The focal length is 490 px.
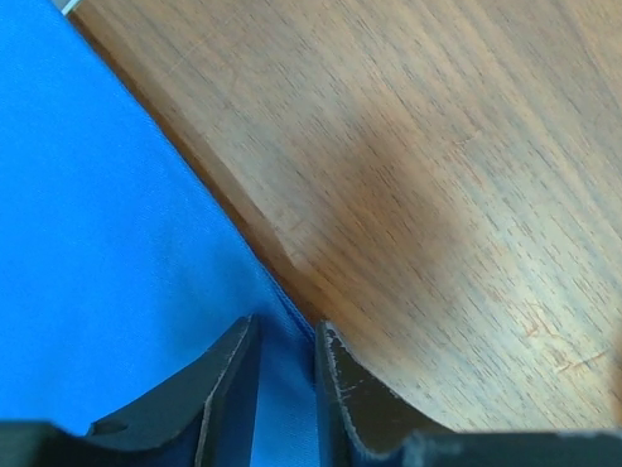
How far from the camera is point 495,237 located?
0.141 m

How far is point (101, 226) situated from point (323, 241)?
2.71 inches

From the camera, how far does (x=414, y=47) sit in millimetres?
136

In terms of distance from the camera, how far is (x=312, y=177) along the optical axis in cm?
14.5

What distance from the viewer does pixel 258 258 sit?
0.495ft

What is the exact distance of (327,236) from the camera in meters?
0.147

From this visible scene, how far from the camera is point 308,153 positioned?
0.144 meters

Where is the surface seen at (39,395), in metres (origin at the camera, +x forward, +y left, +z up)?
(0.166, 0.093, -0.056)

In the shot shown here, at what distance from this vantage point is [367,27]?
13.7 cm

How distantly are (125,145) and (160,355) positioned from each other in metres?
0.067

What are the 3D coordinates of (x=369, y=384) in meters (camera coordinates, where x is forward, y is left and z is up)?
(0.092, -0.011, -0.029)

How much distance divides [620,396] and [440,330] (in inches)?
2.24

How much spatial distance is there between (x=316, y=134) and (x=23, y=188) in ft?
0.304

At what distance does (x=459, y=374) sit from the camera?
149 mm

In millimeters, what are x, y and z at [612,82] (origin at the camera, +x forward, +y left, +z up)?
(131, -81, 40)

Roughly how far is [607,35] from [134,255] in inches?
5.80

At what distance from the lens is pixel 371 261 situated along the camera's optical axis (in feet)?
0.482

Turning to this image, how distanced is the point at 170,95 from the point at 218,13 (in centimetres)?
2.7
